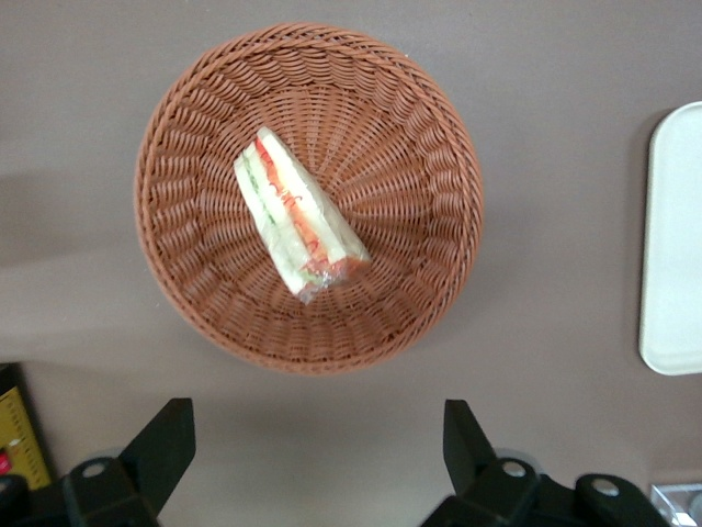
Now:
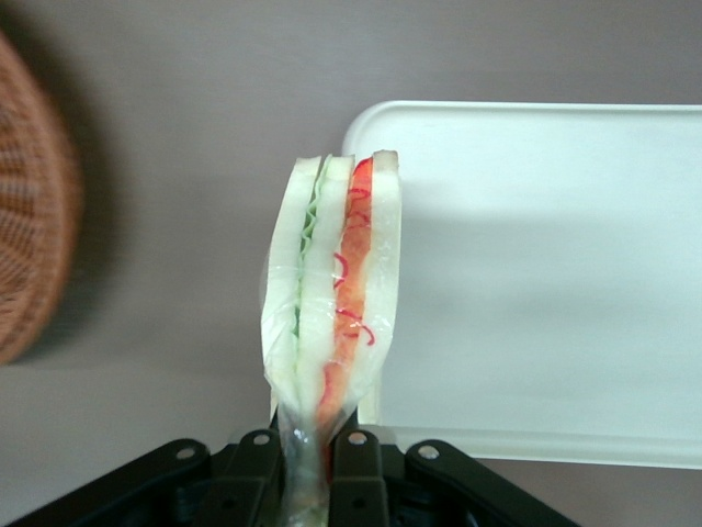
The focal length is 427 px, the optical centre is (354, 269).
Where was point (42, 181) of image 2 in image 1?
[467, 197]
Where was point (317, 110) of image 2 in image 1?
[624, 116]
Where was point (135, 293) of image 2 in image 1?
[473, 278]
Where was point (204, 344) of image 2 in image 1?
[525, 310]
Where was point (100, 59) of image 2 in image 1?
[459, 104]
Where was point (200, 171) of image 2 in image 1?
[531, 176]
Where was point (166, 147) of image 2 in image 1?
[505, 161]
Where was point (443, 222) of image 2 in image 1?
out of view
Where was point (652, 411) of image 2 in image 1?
out of view
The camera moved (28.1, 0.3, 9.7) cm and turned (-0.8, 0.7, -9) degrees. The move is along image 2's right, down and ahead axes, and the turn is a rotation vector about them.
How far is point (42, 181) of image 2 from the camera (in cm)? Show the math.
Match in image 1: (467, 197)
Lens distortion: small
Corrected for the turn = (467, 197) rotated by (0.8, -0.7, 9) degrees = (472, 209)
Disparity in x = 472 - 42 = 430 px
Pixels from centre = 472 - 354 = 118 px
Depth = (focal length * move right - pixels from centre * move ahead) / disparity = (427 * 28.1 - 118 * 9.7) / 430 = (11998.7 - 1144.6) / 430 = 10854.1 / 430 = 25.2 cm
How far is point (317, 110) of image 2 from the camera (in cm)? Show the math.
Match in image 1: (624, 116)
Lens distortion: small
Corrected for the turn = (624, 116) rotated by (0.8, -0.7, 9) degrees = (639, 154)
Disparity in x = 639 - 317 = 322 px
Pixels from centre = 639 - 354 = 285 px
Depth = (focal length * move right - pixels from centre * move ahead) / disparity = (427 * 28.1 - 285 * 9.7) / 322 = (11998.7 - 2764.5) / 322 = 9234.2 / 322 = 28.7 cm
